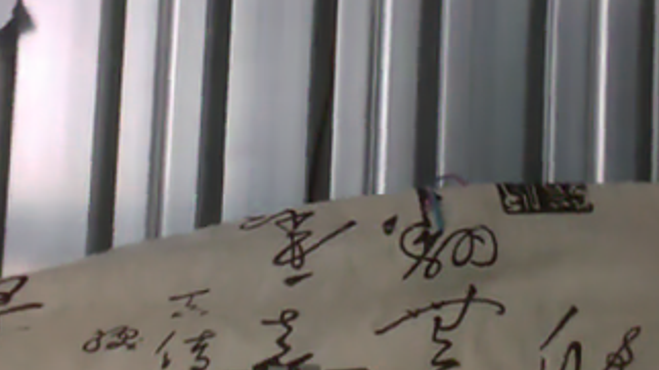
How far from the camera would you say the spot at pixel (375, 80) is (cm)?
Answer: Somewhere near 34.1 cm.
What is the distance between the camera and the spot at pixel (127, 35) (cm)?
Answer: Maybe 34.3 cm.
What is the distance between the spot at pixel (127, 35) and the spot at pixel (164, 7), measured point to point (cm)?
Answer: It comes to 1.8 cm.
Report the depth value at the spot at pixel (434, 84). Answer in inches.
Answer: 13.4 in.
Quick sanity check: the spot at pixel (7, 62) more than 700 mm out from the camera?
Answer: No
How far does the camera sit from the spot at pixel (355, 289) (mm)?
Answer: That's 329 mm.
